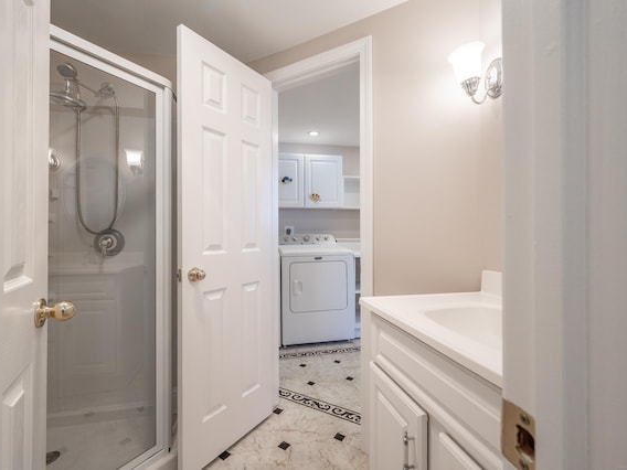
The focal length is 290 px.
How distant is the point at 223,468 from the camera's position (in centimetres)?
137

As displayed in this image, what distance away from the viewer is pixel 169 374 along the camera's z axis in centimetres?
145

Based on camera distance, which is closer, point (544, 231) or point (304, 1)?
point (544, 231)

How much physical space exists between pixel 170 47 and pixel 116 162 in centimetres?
86

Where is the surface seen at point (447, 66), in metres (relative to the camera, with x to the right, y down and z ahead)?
(0.62, -0.79, 1.38)

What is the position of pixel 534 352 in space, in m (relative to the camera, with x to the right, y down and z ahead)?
(0.20, 0.11, 0.27)

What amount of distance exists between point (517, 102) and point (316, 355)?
8.91 feet

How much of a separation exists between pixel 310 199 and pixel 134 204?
2.29 meters

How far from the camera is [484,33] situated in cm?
128

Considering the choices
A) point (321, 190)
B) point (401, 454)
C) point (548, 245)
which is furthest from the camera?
point (321, 190)

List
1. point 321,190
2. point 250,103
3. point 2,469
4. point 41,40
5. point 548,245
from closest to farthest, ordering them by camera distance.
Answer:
point 548,245
point 2,469
point 41,40
point 250,103
point 321,190

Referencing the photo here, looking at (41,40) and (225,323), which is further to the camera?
(225,323)

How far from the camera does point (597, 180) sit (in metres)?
0.23

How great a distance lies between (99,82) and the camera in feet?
4.20

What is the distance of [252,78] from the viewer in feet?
5.35

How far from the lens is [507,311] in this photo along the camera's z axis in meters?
0.31

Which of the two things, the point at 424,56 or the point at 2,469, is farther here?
the point at 424,56

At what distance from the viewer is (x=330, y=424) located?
172cm

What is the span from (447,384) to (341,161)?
10.9 ft

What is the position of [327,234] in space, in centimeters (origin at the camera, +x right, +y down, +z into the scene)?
(17, -1, 378)

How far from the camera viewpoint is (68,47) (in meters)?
1.09

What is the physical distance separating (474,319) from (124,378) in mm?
1653

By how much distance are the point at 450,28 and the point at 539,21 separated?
140 centimetres
